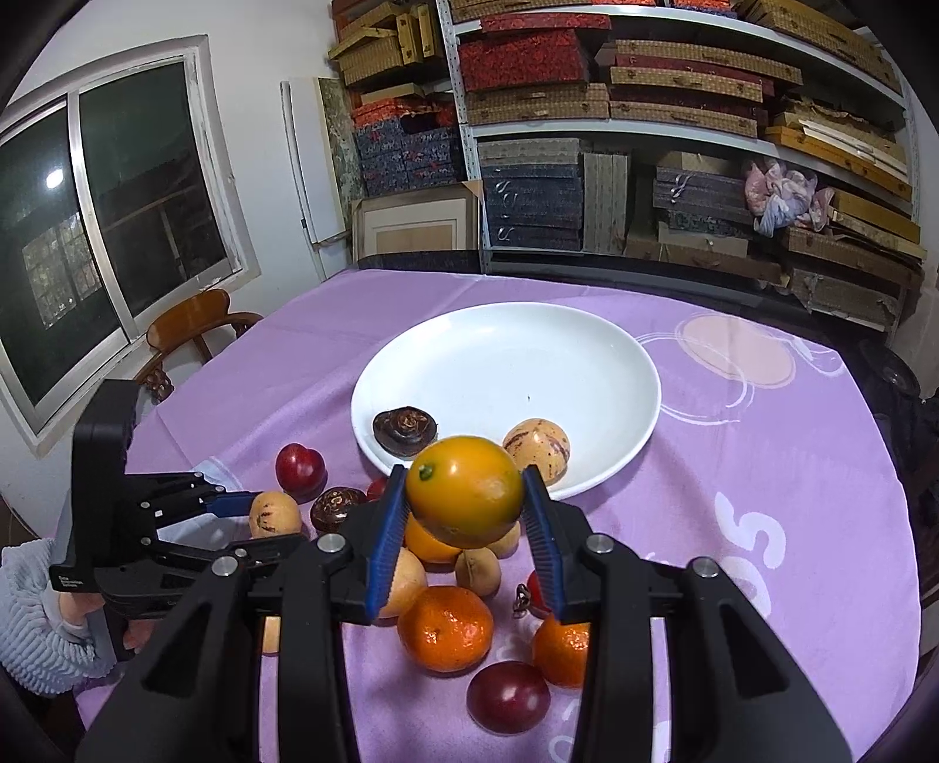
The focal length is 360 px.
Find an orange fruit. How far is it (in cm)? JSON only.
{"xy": [464, 490], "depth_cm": 10.3}
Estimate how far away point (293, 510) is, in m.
0.217
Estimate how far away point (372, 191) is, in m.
1.563
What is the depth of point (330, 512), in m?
0.225
